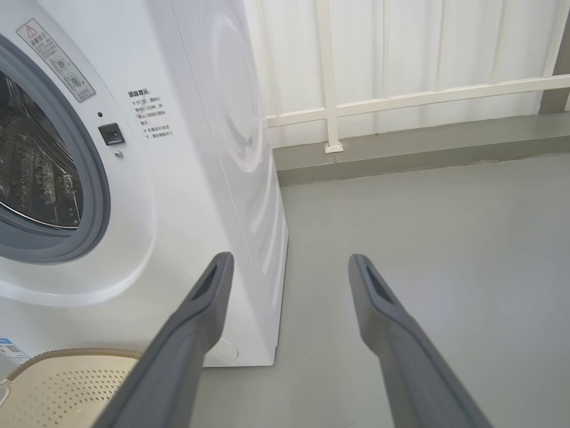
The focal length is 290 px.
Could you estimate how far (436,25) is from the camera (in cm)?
91.9

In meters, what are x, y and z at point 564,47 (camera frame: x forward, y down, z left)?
(0.917, -0.547, -0.922)

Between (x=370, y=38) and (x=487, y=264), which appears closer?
(x=487, y=264)

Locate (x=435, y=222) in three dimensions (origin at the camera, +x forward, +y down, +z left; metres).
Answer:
(0.795, 0.022, -0.409)

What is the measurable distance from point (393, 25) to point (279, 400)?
1076 millimetres

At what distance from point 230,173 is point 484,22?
3.432 ft

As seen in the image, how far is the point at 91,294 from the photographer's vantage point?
0.44 meters

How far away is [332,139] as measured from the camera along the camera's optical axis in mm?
1084

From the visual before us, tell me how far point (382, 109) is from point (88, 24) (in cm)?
97.7

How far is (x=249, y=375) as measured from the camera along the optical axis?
1.714 ft

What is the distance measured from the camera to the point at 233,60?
0.43 metres

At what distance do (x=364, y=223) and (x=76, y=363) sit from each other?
72.5 centimetres

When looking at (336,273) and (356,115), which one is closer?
(336,273)

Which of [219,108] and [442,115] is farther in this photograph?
[442,115]

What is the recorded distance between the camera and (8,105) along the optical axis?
55.1 centimetres

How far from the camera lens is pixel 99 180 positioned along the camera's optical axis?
34.0 centimetres

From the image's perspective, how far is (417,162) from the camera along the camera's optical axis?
1.03 metres
